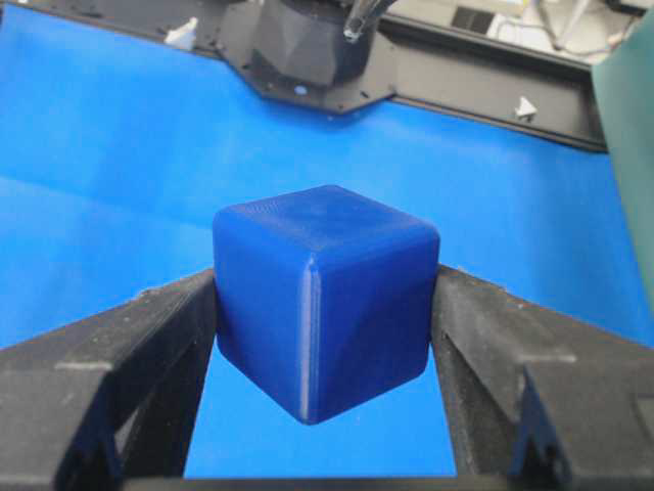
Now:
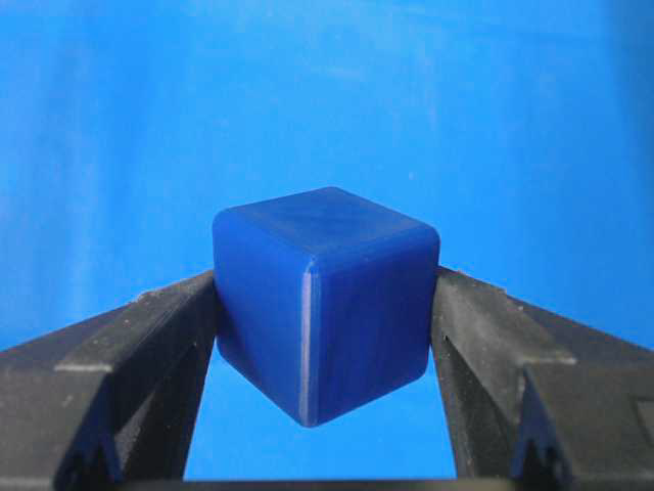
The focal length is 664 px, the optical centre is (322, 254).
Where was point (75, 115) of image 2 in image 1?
hidden
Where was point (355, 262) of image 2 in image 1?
moved
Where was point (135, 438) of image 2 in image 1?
on the gripper
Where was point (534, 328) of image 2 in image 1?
on the gripper
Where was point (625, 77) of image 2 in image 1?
hidden
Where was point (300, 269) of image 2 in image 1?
moved
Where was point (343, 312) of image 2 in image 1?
moved
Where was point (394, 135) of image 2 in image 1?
hidden
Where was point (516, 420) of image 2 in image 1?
on the gripper
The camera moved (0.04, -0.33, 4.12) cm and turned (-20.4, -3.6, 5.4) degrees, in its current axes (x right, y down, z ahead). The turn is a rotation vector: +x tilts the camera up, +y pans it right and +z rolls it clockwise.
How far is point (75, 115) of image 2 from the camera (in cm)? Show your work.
Match in image 1: hidden, so can't triangulate
Estimated depth ≈ 43.2 cm
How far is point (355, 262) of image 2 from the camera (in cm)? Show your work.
Match in image 1: it moved, so can't triangulate
Estimated depth ≈ 12.7 cm
